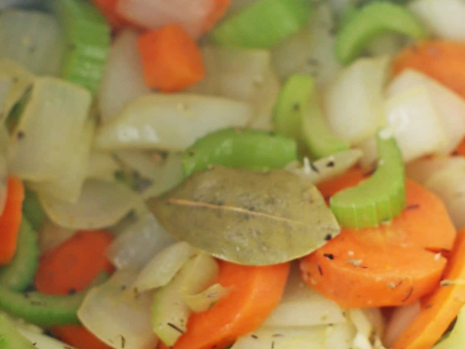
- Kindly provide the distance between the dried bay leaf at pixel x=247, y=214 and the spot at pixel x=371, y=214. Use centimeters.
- 3.0 centimeters
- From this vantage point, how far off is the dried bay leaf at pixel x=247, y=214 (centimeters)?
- 37.9 centimeters
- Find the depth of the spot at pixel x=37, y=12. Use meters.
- 0.396 meters
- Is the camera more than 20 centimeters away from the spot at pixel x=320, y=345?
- yes
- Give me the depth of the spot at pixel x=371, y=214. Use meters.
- 0.380 meters
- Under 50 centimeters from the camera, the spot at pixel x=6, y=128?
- yes
